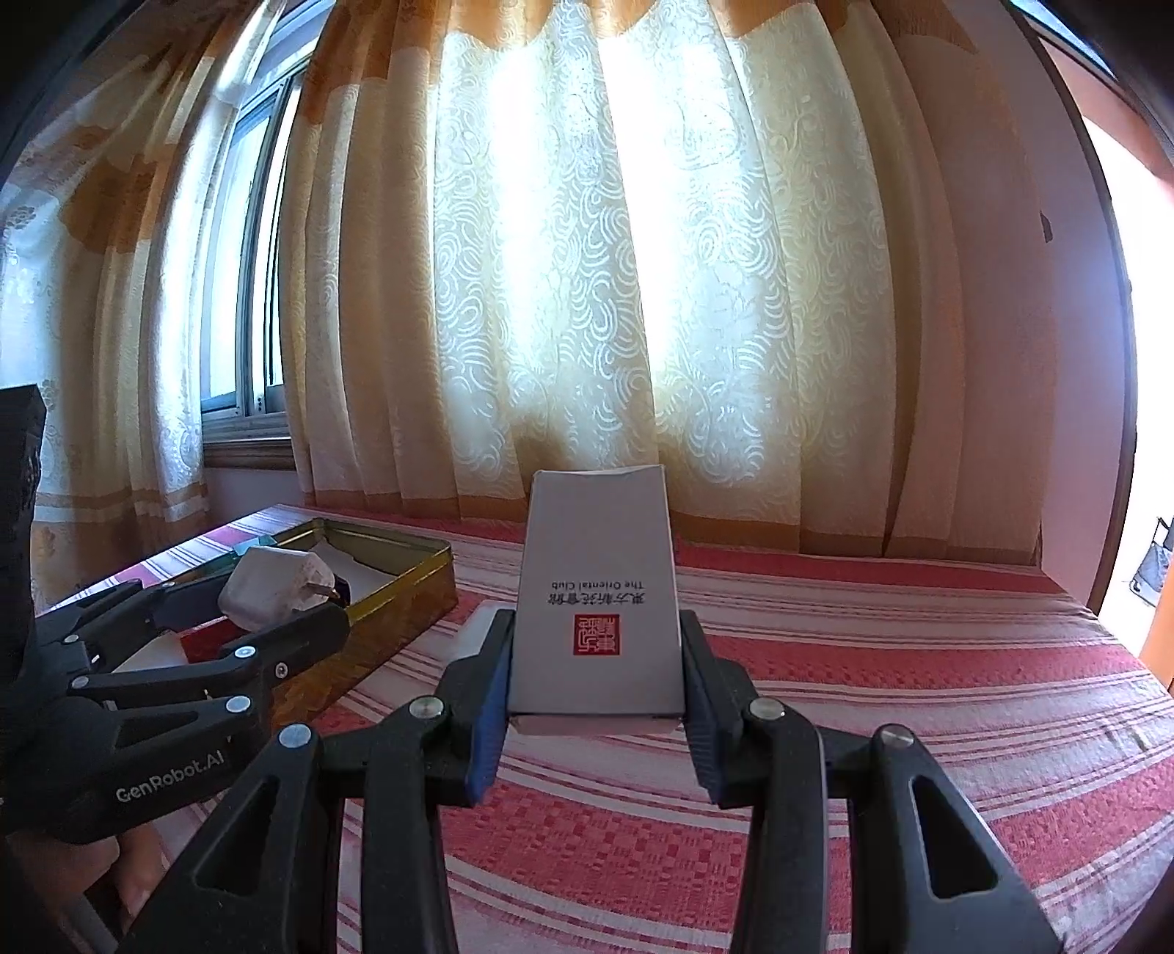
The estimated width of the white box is 39 millimetres.
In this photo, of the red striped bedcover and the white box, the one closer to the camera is the white box.
